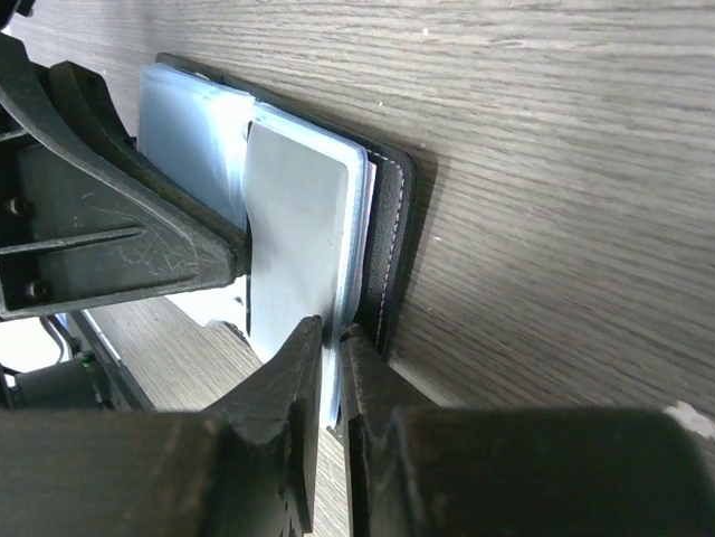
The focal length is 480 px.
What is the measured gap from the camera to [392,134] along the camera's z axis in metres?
0.13

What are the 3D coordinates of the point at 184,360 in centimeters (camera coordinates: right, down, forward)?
(-9.9, 5.3, 27.1)

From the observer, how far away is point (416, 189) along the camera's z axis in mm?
123

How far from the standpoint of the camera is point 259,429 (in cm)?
6.9

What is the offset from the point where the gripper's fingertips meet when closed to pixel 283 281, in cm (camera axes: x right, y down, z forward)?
(-1.6, -1.6, 1.0)

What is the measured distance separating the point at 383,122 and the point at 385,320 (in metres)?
0.05

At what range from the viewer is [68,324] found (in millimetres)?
456

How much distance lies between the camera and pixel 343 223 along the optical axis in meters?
0.13

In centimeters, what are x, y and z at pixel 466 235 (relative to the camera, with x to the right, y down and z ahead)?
(2.6, -0.8, 11.6)

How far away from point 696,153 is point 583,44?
0.091ft

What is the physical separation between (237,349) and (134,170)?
0.09 metres

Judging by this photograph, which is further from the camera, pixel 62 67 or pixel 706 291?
pixel 62 67

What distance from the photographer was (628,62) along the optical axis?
8.5cm

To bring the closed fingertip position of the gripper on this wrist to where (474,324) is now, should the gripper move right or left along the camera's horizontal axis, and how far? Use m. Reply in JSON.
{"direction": "right", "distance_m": 0.037}

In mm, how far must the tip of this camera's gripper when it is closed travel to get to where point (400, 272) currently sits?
33

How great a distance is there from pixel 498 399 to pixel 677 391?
3.9 cm

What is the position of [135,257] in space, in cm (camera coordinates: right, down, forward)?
(-7.6, -0.4, 16.3)

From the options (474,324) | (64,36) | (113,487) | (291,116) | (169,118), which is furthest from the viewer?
(64,36)

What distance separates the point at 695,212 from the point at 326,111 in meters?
0.10

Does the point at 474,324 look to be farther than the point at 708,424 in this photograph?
Yes

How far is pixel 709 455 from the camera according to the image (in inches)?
3.44

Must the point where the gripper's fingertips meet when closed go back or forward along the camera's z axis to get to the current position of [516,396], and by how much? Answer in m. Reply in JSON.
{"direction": "back", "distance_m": 0.034}

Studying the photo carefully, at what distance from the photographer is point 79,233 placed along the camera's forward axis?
16.4 centimetres

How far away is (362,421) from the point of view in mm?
74

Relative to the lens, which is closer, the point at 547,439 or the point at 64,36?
the point at 547,439

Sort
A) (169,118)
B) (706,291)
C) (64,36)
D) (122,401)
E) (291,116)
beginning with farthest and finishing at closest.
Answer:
(122,401) → (64,36) → (169,118) → (291,116) → (706,291)

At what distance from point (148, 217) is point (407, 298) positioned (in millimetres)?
92
